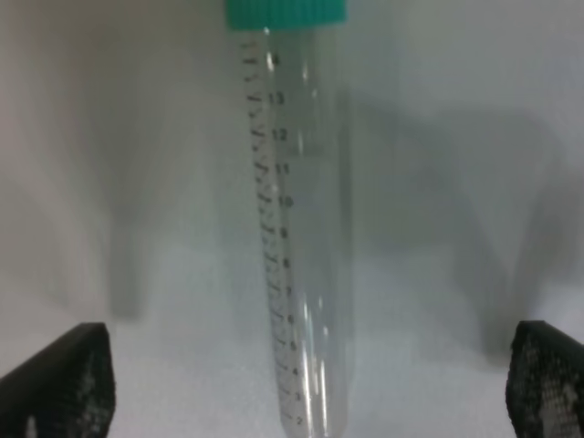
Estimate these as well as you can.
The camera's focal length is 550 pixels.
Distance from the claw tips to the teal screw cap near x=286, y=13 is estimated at 7.1 centimetres.
